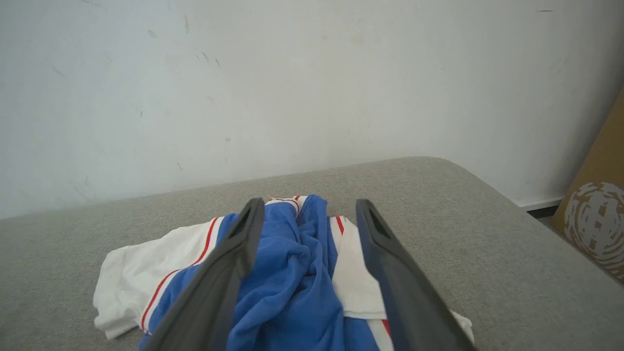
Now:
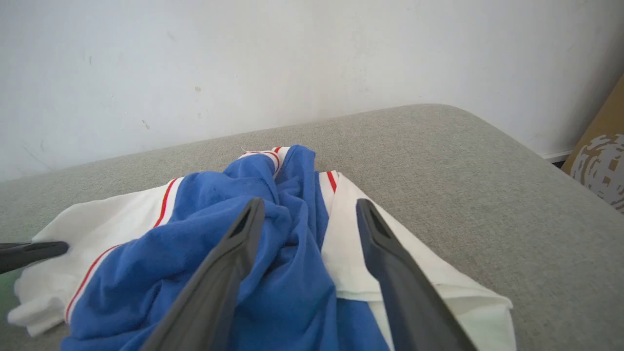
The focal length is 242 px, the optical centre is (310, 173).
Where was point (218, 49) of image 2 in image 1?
[247, 109]
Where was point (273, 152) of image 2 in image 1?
[294, 200]
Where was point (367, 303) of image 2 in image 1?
[366, 320]
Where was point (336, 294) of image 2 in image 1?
[343, 313]
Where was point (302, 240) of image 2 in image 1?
[318, 270]
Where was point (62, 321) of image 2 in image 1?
[133, 328]
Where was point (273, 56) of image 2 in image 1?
[292, 115]
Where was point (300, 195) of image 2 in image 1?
[315, 235]
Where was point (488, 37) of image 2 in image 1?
[474, 100]
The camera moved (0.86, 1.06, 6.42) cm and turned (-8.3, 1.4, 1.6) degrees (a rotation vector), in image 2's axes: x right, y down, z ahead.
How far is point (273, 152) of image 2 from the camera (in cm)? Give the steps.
Match in image 1: (294, 200)
Lens distortion: small
Corrected for the turn = (294, 200) rotated by (8.3, -1.4, -1.6) degrees = (288, 165)
Disparity in x = 288 - 273 = 15 px
Pixels from centre = 288 - 310 = -22 px
Depth = (focal length * move right - pixels from centre * move ahead) / disparity = (242 * 0.86 - (-22) * 6.42) / 15 = (208.12 - (-141.24)) / 15 = 349.36 / 15 = 23.3 cm
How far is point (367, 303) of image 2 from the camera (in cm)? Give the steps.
Match in image 1: (366, 320)
Lens distortion: small
Corrected for the turn = (366, 320) rotated by (8.3, -1.4, -1.6) degrees = (359, 274)
Disparity in y = 274 - 303 = -29 px
Pixels from centre = 274 - 173 = 101 px
Depth = (focal length * move down - pixels from centre * move ahead) / disparity = (242 * 1.06 - 101 * 6.42) / (-29) = (256.52 - 648.42) / (-29) = -391.9 / (-29) = 13.5 cm
